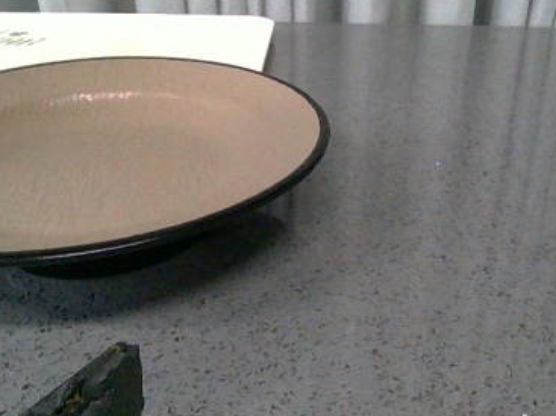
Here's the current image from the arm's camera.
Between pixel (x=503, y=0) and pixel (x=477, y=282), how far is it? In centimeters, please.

54.6 centimeters.

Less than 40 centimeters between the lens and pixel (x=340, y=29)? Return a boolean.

False

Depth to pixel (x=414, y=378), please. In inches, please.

8.1 inches.

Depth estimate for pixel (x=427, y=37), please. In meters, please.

0.642 meters.

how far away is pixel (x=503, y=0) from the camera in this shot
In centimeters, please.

69.3 centimeters.

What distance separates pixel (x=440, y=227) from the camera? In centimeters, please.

29.8 centimeters.

